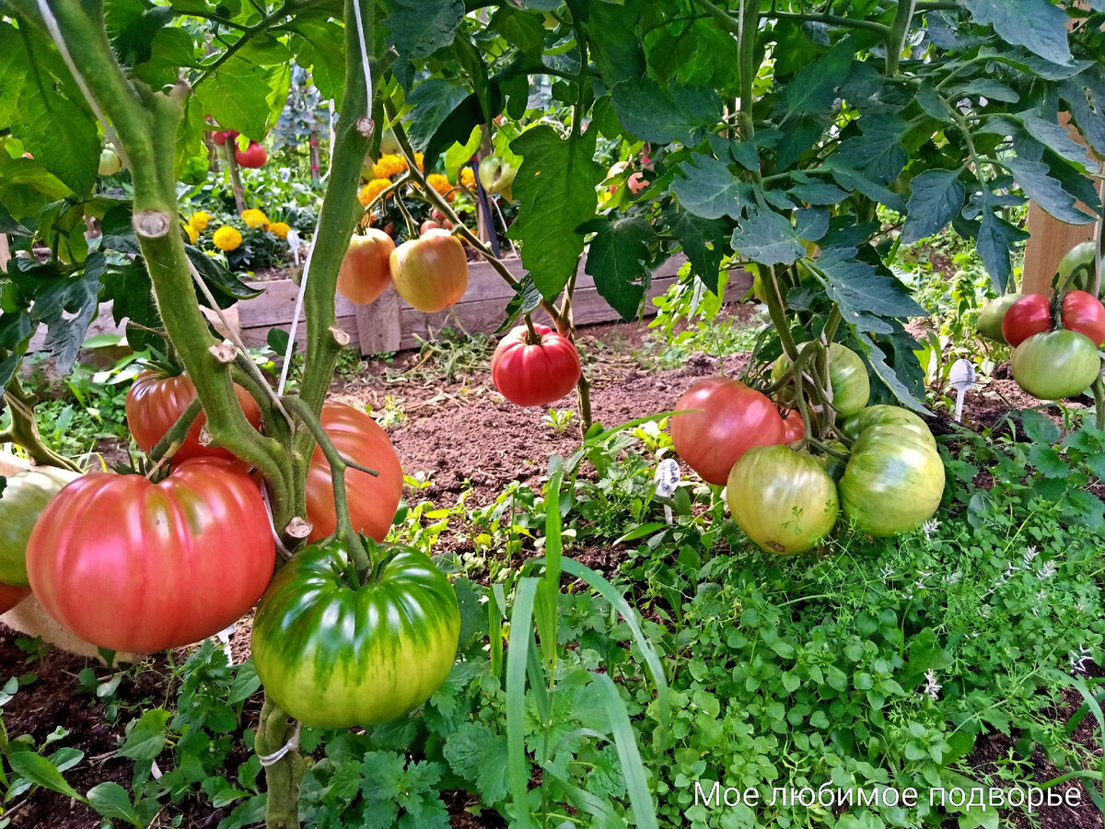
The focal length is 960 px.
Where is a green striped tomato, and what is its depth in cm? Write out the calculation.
Position in the image: (354, 636)
Edges: (254, 654), (459, 619)
Span in pixels = √((459 − 254)² + (654 − 619)²) = 208 px
Actual span ≈ 9.2 cm
Depth = focal length × actual span ÷ span in pixels = 960 × 9.2 ÷ 208 = 42.5 cm
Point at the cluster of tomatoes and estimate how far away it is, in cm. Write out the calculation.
Position in the image: (800, 476)
Edges: (672, 432), (941, 483)
Span in pixels = √((941 − 672)² + (483 − 432)²) = 274 px
Actual span ≈ 18.5 cm
Depth = focal length × actual span ÷ span in pixels = 960 × 18.5 ÷ 274 = 64.8 cm
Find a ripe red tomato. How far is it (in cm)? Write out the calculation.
Position in the image: (153, 554)
Edges: (31, 577), (272, 532)
Span in pixels = √((272 − 31)² + (577 − 532)²) = 245 px
Actual span ≈ 10.5 cm
Depth = focal length × actual span ÷ span in pixels = 960 × 10.5 ÷ 245 = 41.1 cm
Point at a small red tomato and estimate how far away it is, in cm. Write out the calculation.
Position in the image: (535, 366)
Edges: (491, 370), (579, 363)
Span in pixels = √((579 − 491)² + (370 − 363)²) = 88 px
Actual span ≈ 8.5 cm
Depth = focal length × actual span ÷ span in pixels = 960 × 8.5 ÷ 88 = 92.7 cm
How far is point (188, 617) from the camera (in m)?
0.413
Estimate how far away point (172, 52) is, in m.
0.537
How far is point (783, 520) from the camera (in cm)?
62.8
